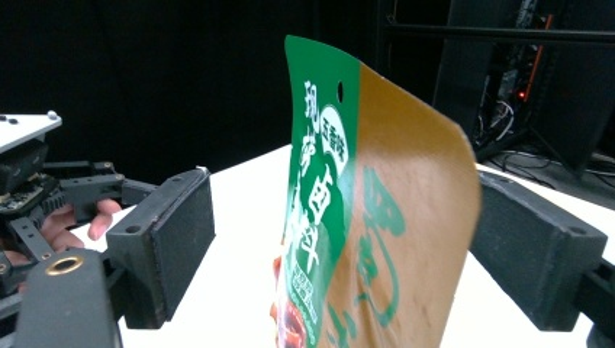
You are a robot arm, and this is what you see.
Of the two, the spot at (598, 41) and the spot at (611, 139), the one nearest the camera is the spot at (598, 41).
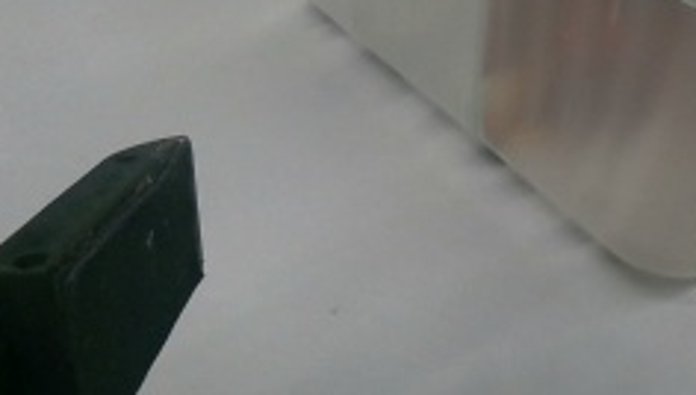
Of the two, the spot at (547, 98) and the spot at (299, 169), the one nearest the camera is the spot at (547, 98).
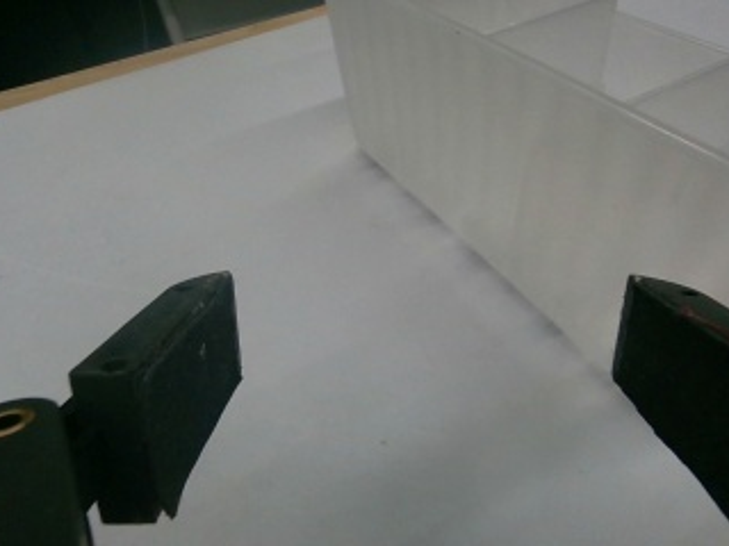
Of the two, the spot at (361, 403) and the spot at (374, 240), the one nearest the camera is the spot at (361, 403).
